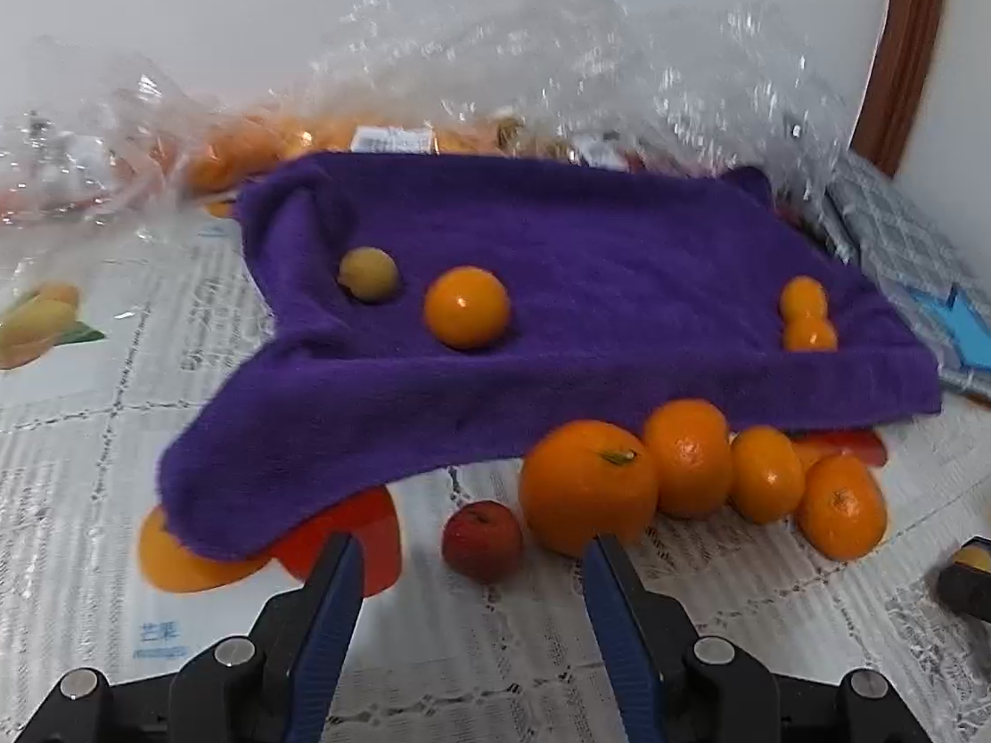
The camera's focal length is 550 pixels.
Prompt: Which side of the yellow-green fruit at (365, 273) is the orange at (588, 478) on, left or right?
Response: right

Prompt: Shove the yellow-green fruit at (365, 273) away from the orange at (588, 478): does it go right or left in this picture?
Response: left

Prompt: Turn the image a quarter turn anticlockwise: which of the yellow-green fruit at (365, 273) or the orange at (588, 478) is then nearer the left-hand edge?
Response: the yellow-green fruit

